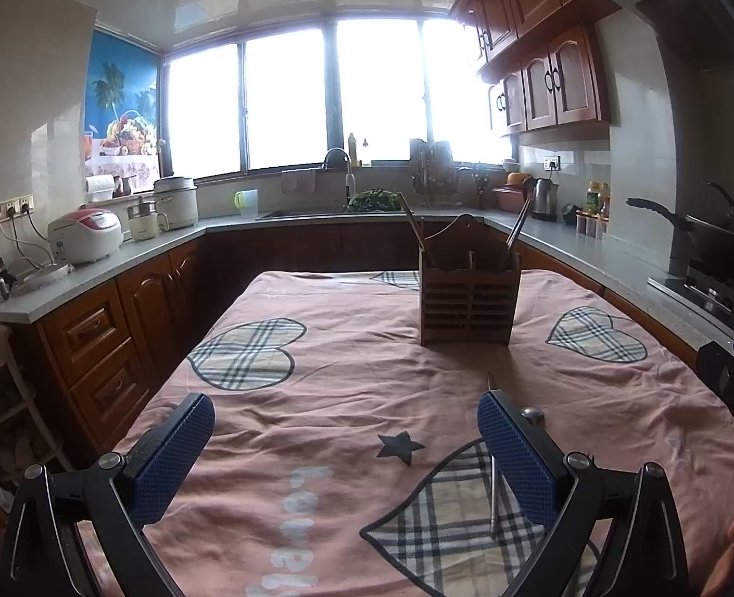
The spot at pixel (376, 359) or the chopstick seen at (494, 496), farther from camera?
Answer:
the spot at pixel (376, 359)
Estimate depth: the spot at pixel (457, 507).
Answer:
21.3 cm
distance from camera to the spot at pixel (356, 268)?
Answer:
157.3 cm
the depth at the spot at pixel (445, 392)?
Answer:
35.6 cm
